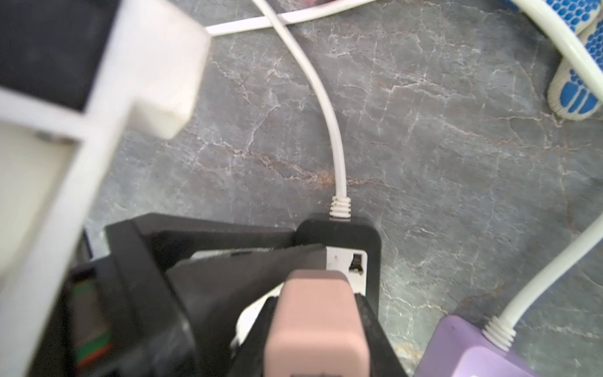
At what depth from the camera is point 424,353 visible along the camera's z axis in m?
0.158

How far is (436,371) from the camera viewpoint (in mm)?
140

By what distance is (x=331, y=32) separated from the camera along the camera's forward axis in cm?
17.3

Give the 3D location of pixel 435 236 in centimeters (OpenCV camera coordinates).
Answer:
(8.8, 2.9, 15.8)

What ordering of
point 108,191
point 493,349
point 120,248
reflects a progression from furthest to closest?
1. point 108,191
2. point 493,349
3. point 120,248

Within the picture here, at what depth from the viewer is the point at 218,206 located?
0.186 metres

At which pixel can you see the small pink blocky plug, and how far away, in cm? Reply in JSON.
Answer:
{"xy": [315, 338], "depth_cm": 6.2}

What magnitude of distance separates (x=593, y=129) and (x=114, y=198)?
33.9 cm

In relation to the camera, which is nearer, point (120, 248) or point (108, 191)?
point (120, 248)

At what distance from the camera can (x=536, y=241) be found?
0.148 metres

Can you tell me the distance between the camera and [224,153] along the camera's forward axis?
18.6 cm

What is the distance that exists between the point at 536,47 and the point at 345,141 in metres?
0.138

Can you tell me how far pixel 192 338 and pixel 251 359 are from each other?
0.054 feet

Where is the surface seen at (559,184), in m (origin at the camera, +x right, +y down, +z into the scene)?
(0.162, -0.002, 0.145)

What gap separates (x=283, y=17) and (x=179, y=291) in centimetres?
17.8

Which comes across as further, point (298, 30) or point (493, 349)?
point (298, 30)

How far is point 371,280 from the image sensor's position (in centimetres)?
13.7

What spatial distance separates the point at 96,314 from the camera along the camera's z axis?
2.66 inches
